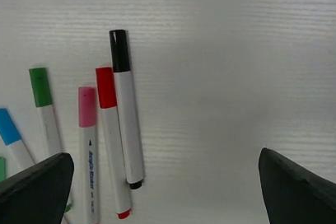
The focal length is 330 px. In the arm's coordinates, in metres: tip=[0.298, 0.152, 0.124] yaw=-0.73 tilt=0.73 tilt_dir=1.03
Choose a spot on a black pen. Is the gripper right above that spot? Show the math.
Black pen: at (128, 118)
Spot straight below the gripper: (192, 120)
Offset right in the picture ~ -0.049 m
Offset up in the picture ~ 0.003 m
Picture right, in the arm's axes = (cos(yaw), sin(yaw)) = (cos(-0.73), sin(-0.73)) = (0.745, -0.667)
Picture up, in the arm's axes = (-sin(yaw), cos(yaw)) = (0.667, 0.745)
Move = offset right * picture right + offset up * picture up = -0.049 * (0.745, -0.667) + 0.003 * (0.667, 0.745) = (-0.035, 0.035) m
Goal = tip + move = (0.298, 0.152) + (-0.035, 0.035) = (0.263, 0.187) m
Distance to move = sqrt((-0.035)**2 + 0.035**2) = 0.049 m
Lined up (within 0.02 m)? 0.049 >= 0.02, so no
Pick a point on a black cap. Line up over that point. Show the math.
Black cap: at (118, 51)
Spot straight below the gripper: (192, 120)
Offset right in the picture ~ -0.053 m
Offset up in the picture ~ 0.053 m
Picture right, in the arm's axes = (cos(yaw), sin(yaw)) = (cos(-0.73), sin(-0.73)) = (0.745, -0.667)
Picture up, in the arm's axes = (-sin(yaw), cos(yaw)) = (0.667, 0.745)
Move = offset right * picture right + offset up * picture up = -0.053 * (0.745, -0.667) + 0.053 * (0.667, 0.745) = (-0.004, 0.075) m
Goal = tip + move = (0.298, 0.152) + (-0.004, 0.075) = (0.294, 0.227) m
Distance to move = sqrt((-0.004)**2 + 0.075**2) = 0.075 m
Already lined up (within 0.02 m)? 0.075 >= 0.02, so no
